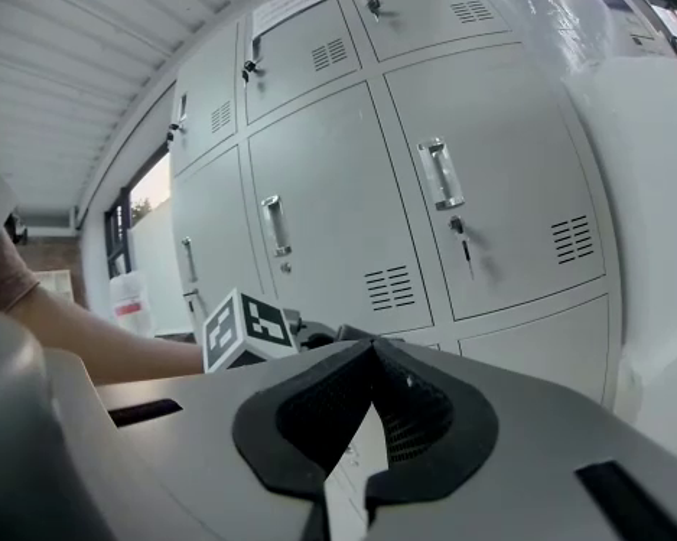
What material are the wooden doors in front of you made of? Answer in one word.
Metal
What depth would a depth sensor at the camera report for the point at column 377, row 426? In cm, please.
Maybe 37.4 cm.
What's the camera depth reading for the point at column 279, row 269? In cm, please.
39.6 cm from the camera.
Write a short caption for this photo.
A gripper faces a wall of grey lockers.
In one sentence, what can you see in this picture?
My black-tipped gripper is in front of a bank of grey metal lockers with handles, keys and vents, with a person's arm at the left and a window behind it.
